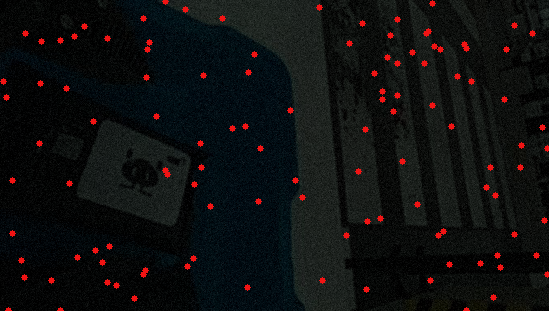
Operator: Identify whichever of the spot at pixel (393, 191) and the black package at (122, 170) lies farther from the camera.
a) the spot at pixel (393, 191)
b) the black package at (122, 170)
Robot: a) the spot at pixel (393, 191)
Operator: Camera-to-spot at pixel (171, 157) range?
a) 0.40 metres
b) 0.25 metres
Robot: b) 0.25 metres
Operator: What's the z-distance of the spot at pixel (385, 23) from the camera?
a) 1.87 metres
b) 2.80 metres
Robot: b) 2.80 metres
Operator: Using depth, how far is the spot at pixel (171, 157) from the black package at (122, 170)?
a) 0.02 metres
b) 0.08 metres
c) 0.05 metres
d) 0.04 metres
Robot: d) 0.04 metres
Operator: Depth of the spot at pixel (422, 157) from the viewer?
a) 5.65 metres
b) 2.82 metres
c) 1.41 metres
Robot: b) 2.82 metres
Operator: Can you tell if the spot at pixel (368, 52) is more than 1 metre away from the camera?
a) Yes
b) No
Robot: a) Yes
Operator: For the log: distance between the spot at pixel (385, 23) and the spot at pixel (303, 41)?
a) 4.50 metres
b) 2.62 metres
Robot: b) 2.62 metres
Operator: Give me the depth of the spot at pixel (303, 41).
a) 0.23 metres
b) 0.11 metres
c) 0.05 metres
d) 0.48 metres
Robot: d) 0.48 metres
